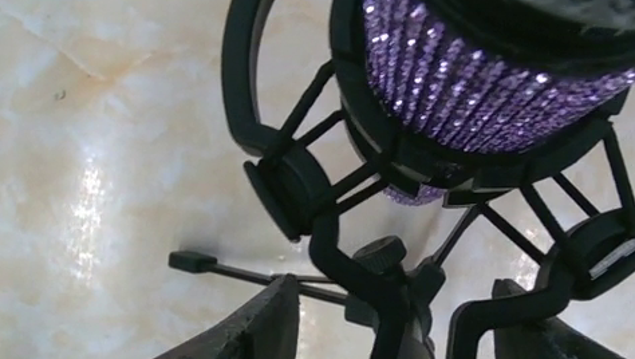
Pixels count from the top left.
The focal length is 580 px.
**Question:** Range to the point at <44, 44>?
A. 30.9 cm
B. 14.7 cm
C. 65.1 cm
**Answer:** A

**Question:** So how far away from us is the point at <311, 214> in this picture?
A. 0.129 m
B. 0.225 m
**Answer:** A

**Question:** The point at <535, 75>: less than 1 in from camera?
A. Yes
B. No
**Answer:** B

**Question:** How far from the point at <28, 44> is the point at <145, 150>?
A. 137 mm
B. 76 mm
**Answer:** B

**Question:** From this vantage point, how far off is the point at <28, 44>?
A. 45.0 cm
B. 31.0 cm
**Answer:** B

